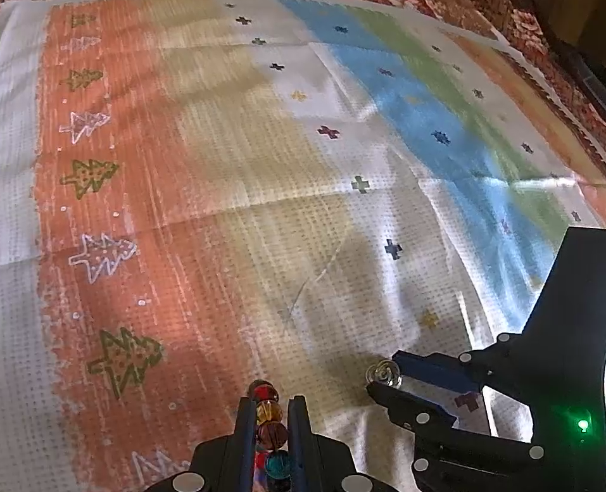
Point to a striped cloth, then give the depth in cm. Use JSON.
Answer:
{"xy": [201, 183], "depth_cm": 26.0}

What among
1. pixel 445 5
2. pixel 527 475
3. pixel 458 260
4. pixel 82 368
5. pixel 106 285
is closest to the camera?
pixel 527 475

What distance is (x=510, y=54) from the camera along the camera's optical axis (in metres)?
0.77

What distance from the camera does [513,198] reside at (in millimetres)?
371

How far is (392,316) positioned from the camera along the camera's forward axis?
244mm

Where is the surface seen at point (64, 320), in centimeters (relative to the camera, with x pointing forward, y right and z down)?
(18.2, -13.1, 3.7)

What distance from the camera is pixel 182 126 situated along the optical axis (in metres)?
0.29

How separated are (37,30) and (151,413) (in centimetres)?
44.7

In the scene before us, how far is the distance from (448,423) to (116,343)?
17.6cm

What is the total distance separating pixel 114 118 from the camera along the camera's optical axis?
27.6cm

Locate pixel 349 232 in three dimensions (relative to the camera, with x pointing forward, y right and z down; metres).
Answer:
(0.270, 0.033, -0.010)

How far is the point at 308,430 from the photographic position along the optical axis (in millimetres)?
92

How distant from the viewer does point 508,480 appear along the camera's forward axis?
4.67 inches

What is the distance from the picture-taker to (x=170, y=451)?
0.535 ft

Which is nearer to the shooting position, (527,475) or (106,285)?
(527,475)

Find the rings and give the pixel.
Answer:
(381, 370)

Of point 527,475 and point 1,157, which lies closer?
point 527,475

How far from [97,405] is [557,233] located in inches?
17.87

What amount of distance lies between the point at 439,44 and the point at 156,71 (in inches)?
19.43
